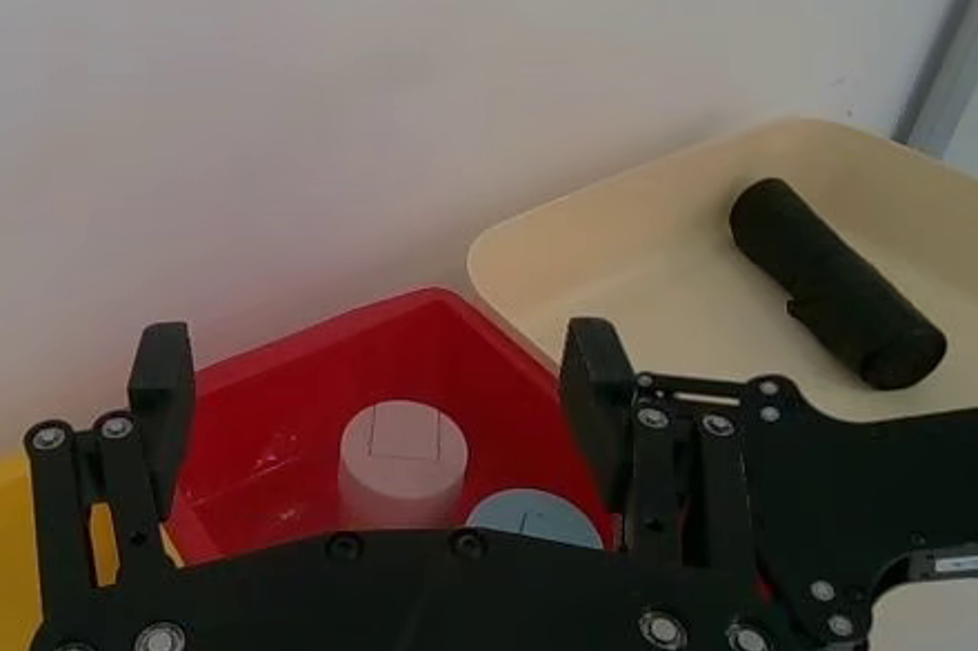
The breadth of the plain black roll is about 5.5 cm.
